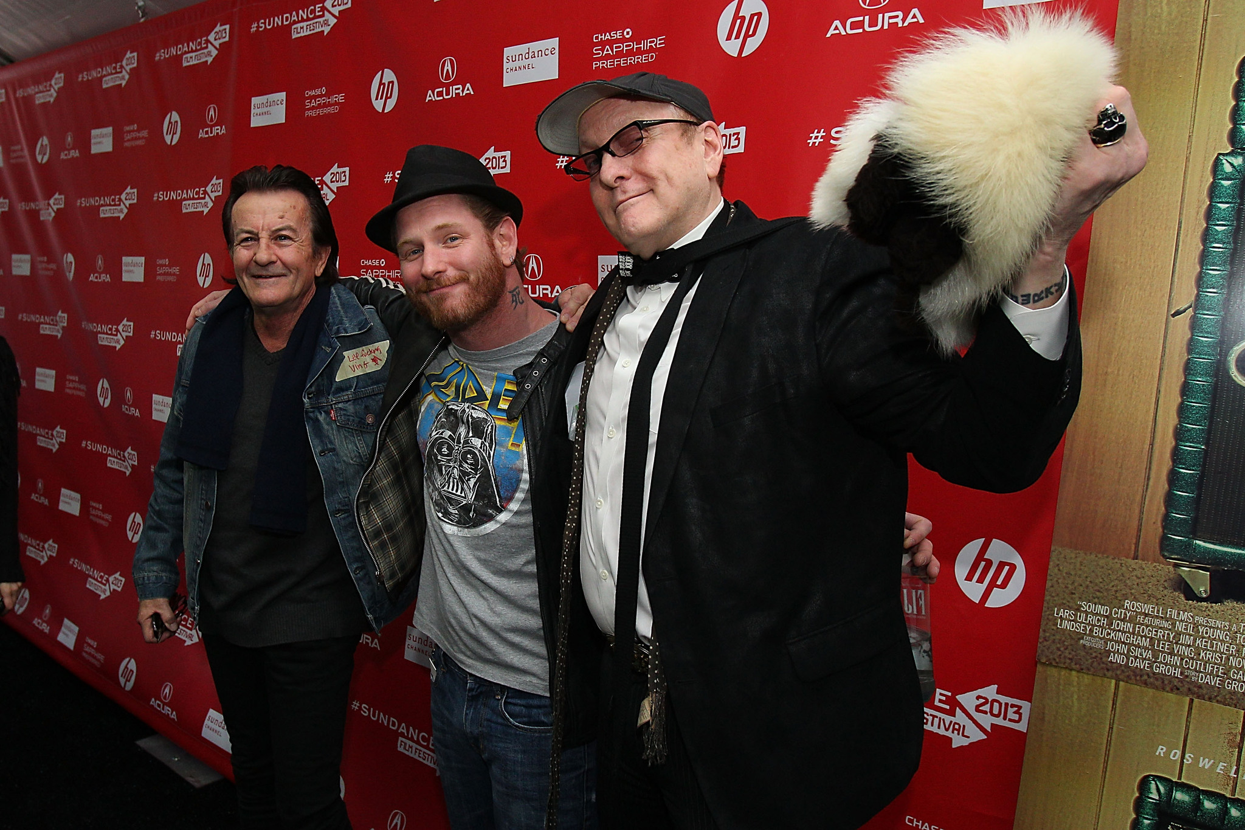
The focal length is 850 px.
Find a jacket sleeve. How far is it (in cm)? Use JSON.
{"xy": [165, 500], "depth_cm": 156.0}
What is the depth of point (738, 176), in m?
1.489
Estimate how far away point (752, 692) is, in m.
0.902
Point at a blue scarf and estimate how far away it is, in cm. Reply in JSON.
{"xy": [281, 410], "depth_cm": 141.5}
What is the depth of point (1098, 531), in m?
1.205
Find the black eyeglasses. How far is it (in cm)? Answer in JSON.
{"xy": [616, 147], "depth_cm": 106.9}
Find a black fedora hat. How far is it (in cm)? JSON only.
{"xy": [438, 182], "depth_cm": 127.3}
